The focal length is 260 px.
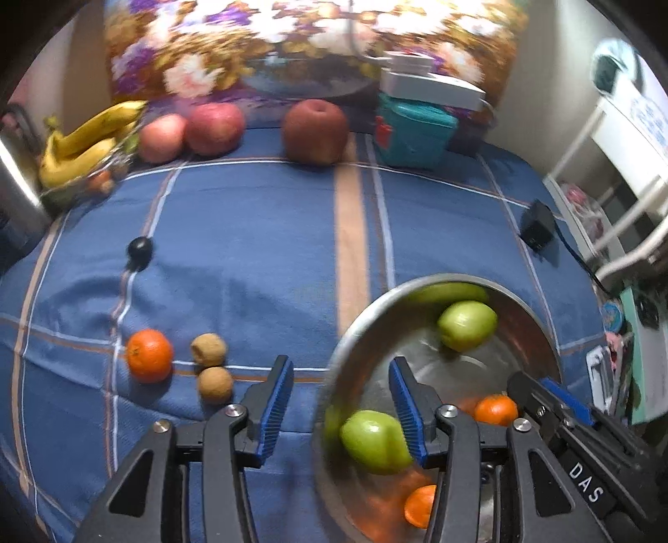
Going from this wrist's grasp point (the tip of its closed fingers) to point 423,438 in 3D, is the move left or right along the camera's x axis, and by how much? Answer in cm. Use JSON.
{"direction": "right", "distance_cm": 2.7}

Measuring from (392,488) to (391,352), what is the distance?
10.9 centimetres

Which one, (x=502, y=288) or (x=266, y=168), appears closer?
(x=502, y=288)

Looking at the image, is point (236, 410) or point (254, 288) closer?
point (236, 410)

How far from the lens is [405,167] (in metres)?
0.287

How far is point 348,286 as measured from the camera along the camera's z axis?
20.5cm

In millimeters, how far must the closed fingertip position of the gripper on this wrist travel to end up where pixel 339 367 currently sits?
23

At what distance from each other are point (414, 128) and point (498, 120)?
287mm

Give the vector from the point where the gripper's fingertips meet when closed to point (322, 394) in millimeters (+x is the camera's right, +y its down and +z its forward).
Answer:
(-9, 25, 13)

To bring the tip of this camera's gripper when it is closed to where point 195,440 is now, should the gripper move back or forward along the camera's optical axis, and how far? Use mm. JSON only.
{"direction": "back", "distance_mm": 65}

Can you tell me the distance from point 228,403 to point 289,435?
0.161 feet

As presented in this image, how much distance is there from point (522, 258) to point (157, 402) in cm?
40.3

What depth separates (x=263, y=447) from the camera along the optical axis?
0.220 ft

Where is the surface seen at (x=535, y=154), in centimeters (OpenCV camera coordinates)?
(43.8, -31.0, 37.8)

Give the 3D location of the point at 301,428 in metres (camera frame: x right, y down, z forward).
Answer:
(-0.025, 0.093, 0.160)

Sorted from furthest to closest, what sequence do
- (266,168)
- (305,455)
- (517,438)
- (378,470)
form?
(266,168), (305,455), (378,470), (517,438)

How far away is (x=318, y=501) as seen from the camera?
0.454ft

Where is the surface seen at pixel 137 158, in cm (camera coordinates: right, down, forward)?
(-28.1, -18.9, 23.8)

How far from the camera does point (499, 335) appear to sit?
0.204 metres

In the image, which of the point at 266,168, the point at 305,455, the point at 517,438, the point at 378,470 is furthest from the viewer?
the point at 266,168

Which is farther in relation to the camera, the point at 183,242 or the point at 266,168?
the point at 266,168

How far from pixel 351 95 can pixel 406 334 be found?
305 mm

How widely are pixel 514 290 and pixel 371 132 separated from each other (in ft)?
0.925

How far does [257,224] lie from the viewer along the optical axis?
0.220m

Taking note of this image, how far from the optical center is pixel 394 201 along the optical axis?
253mm

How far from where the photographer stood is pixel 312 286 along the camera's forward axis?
20.0 cm

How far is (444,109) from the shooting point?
22.5 centimetres
